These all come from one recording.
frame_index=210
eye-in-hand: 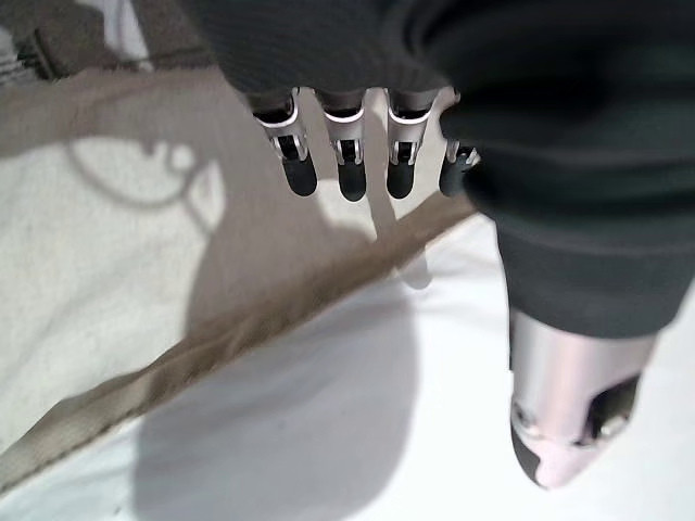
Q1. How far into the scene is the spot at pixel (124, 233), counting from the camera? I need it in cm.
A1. About 23.9 centimeters.

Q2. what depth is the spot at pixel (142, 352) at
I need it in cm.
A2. About 20.9 centimeters.

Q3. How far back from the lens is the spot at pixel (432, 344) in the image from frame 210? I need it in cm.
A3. About 22.9 centimeters.

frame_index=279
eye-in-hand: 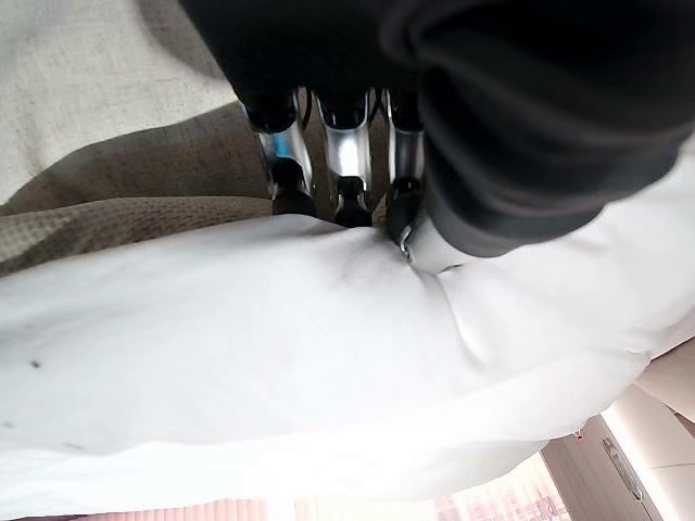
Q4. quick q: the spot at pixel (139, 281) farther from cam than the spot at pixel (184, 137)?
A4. No.

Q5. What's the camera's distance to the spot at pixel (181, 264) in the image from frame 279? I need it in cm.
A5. About 11.9 centimeters.

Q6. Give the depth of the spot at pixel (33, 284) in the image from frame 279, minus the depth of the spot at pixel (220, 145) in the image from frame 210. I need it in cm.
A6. -15.7 centimeters.

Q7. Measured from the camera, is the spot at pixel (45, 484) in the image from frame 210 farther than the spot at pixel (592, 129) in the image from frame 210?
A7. Yes.

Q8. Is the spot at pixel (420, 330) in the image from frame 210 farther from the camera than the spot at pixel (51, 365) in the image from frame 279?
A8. Yes.

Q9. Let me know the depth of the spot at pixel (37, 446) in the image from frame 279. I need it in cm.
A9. About 12.3 centimeters.

